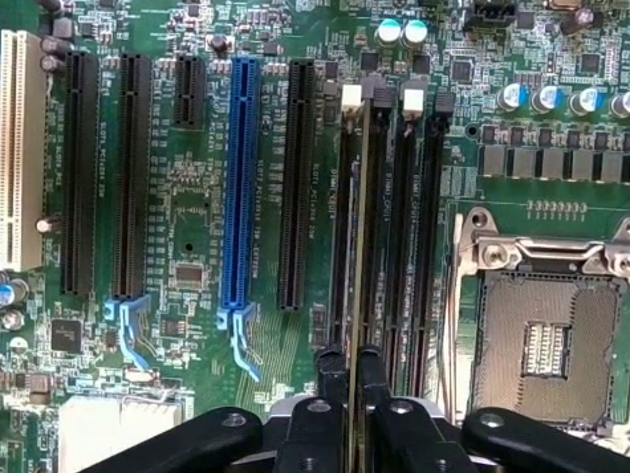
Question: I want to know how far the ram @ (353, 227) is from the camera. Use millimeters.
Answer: About 193 mm.

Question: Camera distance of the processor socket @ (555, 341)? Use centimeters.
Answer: About 19.5 cm.

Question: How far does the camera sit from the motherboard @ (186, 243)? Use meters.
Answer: About 0.198 m.

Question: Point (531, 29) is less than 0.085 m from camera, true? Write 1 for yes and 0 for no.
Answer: 0

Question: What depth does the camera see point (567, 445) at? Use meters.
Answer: About 0.095 m.

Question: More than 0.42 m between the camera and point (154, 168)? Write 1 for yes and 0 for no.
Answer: 0

